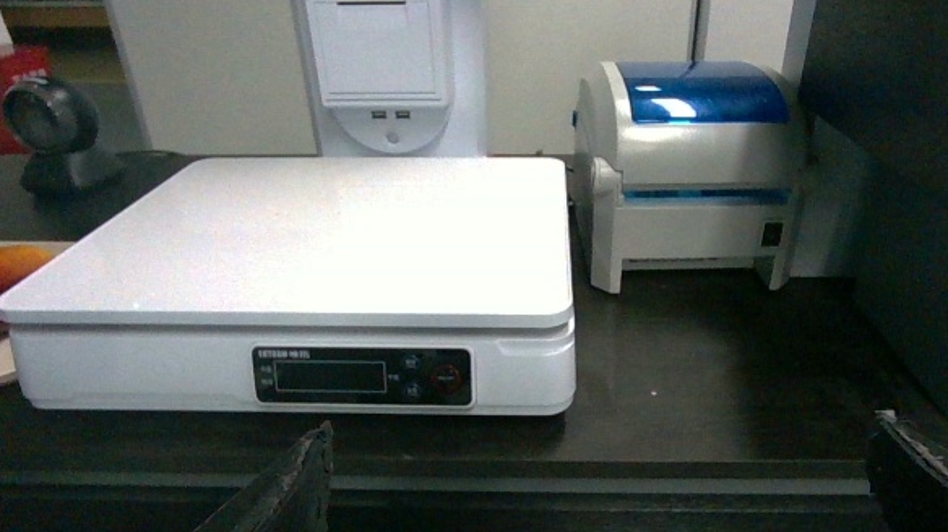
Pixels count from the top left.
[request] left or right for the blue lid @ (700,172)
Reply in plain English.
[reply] My answer: right.
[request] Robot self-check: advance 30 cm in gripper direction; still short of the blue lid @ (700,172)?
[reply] yes
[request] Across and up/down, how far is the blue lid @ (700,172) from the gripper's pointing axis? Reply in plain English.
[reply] It's 11.8 cm right and 10.0 cm down in the gripper's frame.
